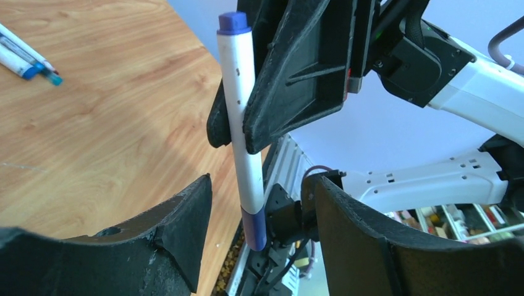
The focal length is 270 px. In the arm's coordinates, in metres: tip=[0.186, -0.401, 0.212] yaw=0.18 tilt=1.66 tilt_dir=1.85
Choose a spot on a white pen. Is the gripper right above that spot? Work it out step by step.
White pen: pixel (233, 34)
Going straight down, the gripper lands at: (105, 277)
Offset right in the picture ≈ -0.066 m (measured parallel to the ground, though from here the point appears right of the landing spot)
Offset up in the picture ≈ 0.000 m
Picture right, in the arm's axes = (cos(yaw), sin(yaw)) = (cos(0.18), sin(0.18)) = (0.984, 0.179)
Picture up, in the arm's axes = (-sin(yaw), cos(yaw)) = (-0.179, 0.984)
Move = offset right × picture right + offset up × picture up = -0.066 × (0.984, 0.179) + 0.000 × (-0.179, 0.984) = (-0.065, -0.012) m
Target = tip + move = (0.186, -0.401) + (-0.065, -0.012) = (0.121, -0.413) m
Distance to move = √((-0.065)² + (-0.012)²) = 0.066 m
Lined up (within 0.02 m)? 0.066 ≥ 0.02, so no
